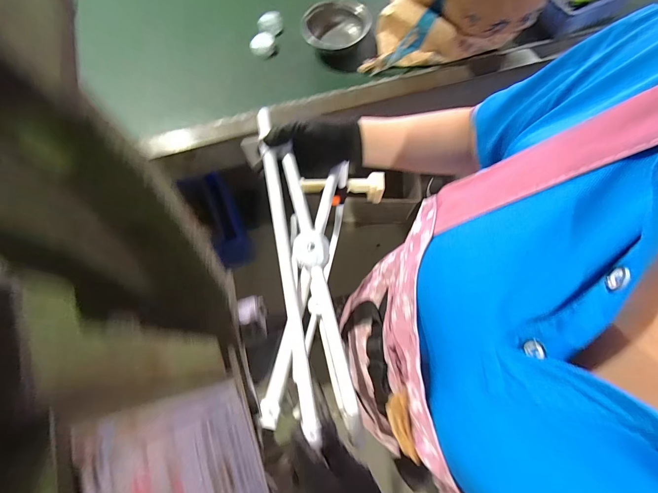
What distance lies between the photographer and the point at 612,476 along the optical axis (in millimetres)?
140

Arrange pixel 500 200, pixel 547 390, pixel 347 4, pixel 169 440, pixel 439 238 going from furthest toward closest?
1. pixel 347 4
2. pixel 439 238
3. pixel 500 200
4. pixel 547 390
5. pixel 169 440

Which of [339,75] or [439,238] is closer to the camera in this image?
[439,238]

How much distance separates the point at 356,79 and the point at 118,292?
70.9 cm

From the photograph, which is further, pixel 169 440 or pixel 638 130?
pixel 638 130

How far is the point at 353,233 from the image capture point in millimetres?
1563

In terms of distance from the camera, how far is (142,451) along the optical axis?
7.6 centimetres

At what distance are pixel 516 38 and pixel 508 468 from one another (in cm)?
85.1

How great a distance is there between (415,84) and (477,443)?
706 millimetres

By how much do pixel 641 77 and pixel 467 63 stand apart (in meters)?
0.62

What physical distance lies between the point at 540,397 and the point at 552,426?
0.53 inches

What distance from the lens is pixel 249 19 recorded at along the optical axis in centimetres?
142.1

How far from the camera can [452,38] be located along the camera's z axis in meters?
0.67

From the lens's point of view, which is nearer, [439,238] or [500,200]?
[500,200]

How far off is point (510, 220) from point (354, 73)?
643 mm

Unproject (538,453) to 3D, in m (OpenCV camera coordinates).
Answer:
(0.104, 0.103, 0.160)

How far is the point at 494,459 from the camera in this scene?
17.6cm

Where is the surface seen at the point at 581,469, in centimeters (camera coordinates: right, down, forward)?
(11.6, 10.2, 14.8)

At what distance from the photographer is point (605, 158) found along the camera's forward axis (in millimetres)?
173

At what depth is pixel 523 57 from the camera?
0.71 m

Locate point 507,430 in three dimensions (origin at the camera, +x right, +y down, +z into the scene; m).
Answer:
(0.096, 0.099, 0.173)

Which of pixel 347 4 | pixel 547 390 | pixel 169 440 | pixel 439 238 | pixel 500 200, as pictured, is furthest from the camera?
pixel 347 4

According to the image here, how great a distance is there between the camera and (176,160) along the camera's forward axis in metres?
0.68
